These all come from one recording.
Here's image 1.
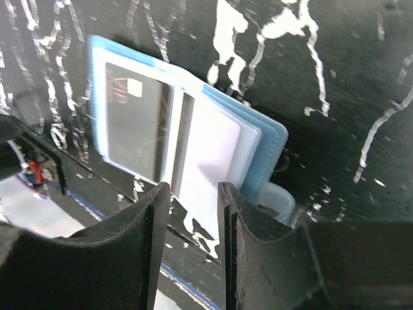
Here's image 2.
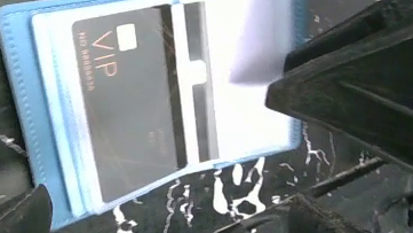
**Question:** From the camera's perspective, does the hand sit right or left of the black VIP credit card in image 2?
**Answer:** Right

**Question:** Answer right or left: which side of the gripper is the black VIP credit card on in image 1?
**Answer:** Left

